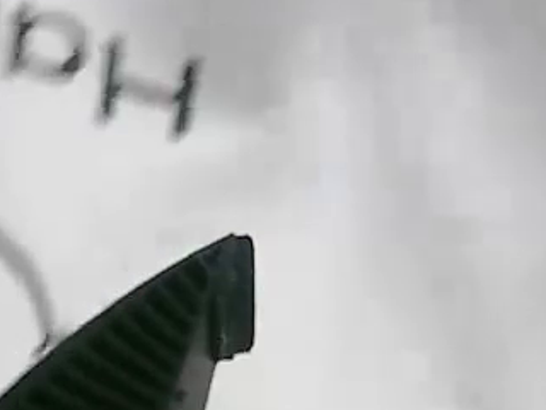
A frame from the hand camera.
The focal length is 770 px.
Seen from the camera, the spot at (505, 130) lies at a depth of 16 cm.
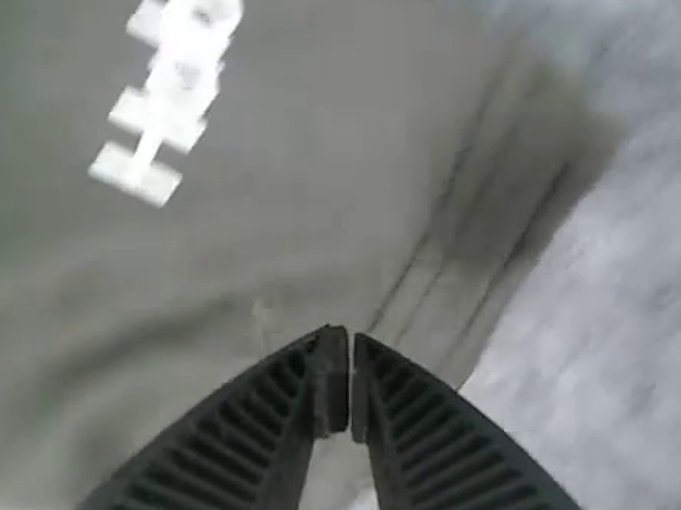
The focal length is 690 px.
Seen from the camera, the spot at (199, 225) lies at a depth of 17 cm.
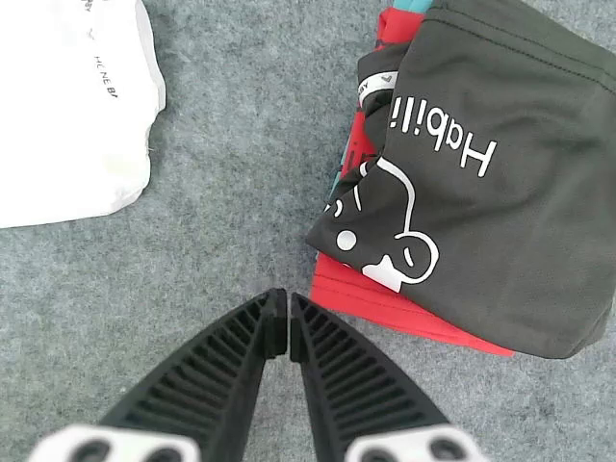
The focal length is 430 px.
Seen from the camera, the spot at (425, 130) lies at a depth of 21 cm.
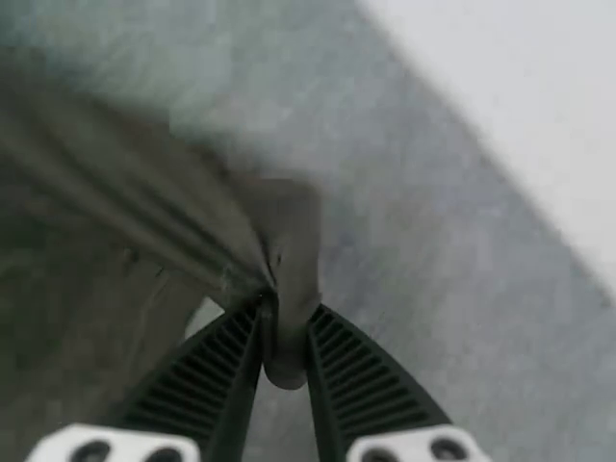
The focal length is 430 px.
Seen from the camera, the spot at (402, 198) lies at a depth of 29 cm.
